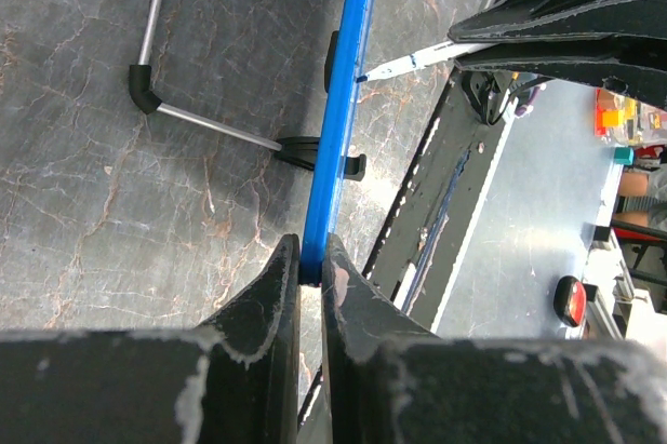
Relative to my fingertips, how far to the side is the marker, in cm? Return JSON. Use signs: + is right. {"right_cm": 7.2}
Would the gripper still be short of the marker after advancing 20 centimetres in the direction it points? Return JSON. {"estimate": false}
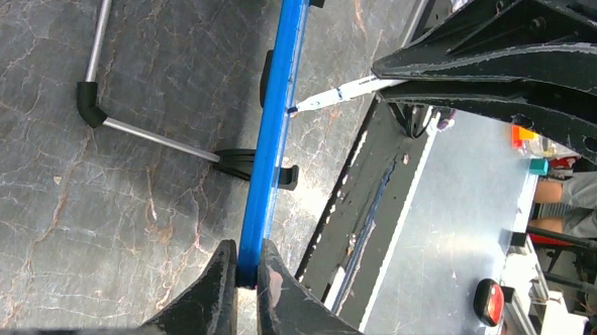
Relative to my fingertips, how far to the side is the marker located at <369, 85>, in cm? Return JSON. Positive means right. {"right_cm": 7.3}
Would the gripper still be short of the marker located at <369, 85> after advancing 7 centimetres in the direction it points? Return JSON. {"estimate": true}
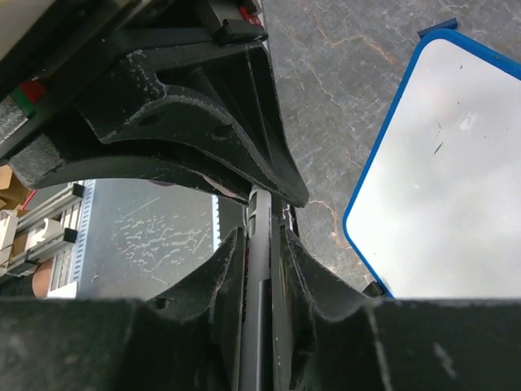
Relative to my fingertips, how far to the side is the whiteboard located at <477, 220>, in cm? Return JSON. Use signs: + is right. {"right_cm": 14.0}
Would the gripper still be short of the whiteboard located at <477, 220> after advancing 3 centimetres in the direction it points? Return JSON. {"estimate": true}
